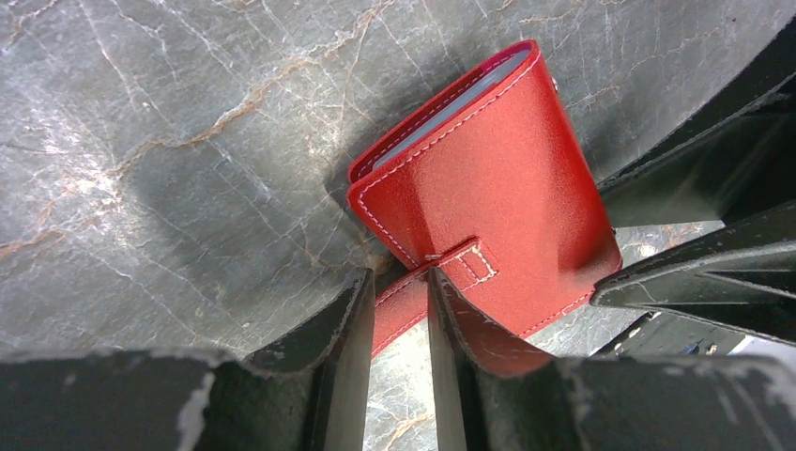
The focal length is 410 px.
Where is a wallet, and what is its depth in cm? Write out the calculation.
Position in the image: (473, 194)
Endpoints: (384, 244), (586, 164)
Span in pixels = sqrt((586 - 384)**2 + (244 - 164)**2) = 217 px
Real span ~ 7.8 cm
Distance from the camera = focal length * real span / span in pixels = 410 * 7.8 / 217 = 14.7 cm
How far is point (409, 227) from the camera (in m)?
0.14
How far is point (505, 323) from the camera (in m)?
0.17
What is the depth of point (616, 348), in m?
0.26
